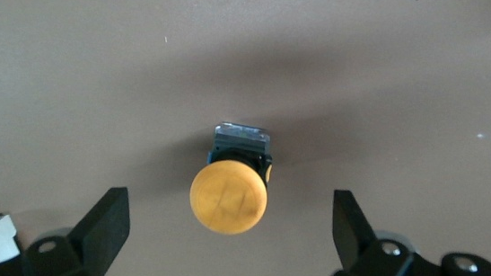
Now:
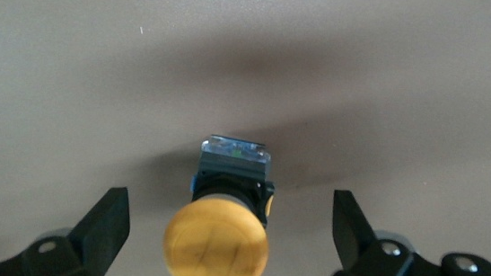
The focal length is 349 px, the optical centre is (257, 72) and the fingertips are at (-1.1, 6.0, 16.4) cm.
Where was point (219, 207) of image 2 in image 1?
[230, 166]
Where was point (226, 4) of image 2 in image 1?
[232, 17]
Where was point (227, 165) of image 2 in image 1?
[235, 143]
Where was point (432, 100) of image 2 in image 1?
[400, 91]
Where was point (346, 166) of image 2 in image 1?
[332, 147]
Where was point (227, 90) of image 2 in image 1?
[234, 86]
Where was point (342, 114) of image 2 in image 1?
[328, 105]
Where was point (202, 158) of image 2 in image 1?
[216, 138]
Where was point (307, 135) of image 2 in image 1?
[299, 121]
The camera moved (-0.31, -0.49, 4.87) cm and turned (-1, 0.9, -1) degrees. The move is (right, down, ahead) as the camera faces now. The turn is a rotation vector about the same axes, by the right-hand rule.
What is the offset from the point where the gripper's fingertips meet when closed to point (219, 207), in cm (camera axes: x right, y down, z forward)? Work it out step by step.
Same point in image 1: (230, 166)
Lens distortion: small
Corrected for the turn = (230, 166) rotated by (1, -0.9, 1) degrees = (223, 159)
Disparity in y = 159 − 207 = -48 px
Pixels from centre = 159 − 72 = 87 px
Depth = (focal length × move down − pixels from centre × move ahead) / disparity = (349 × (-0.49) − 87 × 4.87) / (-48) = (-171.01 − 423.69) / (-48) = -594.7 / (-48) = 12.4 cm
Right of the camera = (x − centre x) × depth / focal length = (219 − 257) × 12.4 / 349 = -1.4 cm
Down from the camera = (y − centre y) × depth / focal length = (207 − 72) × 12.4 / 349 = 4.8 cm
Offset = (right, down, depth) − fingertips = (-1.4, 4.8, 12.4) − (-1.1, 6.0, 16.4) = (-0.3, -1.2, -4.0) cm
Between the fingers? maybe
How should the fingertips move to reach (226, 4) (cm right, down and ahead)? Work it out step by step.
Same point in image 1: (232, 17)
Lens distortion: small
Corrected for the turn = (232, 17) rotated by (1, -0.9, 1) degrees = (227, 10)
Disparity in y = 10 − 4 = 6 px, too small to triangulate
Depth by eye ≈ 18.5 cm
Right of the camera = (x − centre x) × depth / focal length = (226 − 257) × 18.5 / 349 = -1.6 cm
Down from the camera = (y − centre y) × depth / focal length = (4 − 72) × 18.5 / 349 = -3.6 cm
Offset = (right, down, depth) − fingertips = (-1.6, -3.6, 18.5) − (-1.1, 6.0, 16.4) = (-0.5, -9.6, 2.1) cm
Between the fingers? no
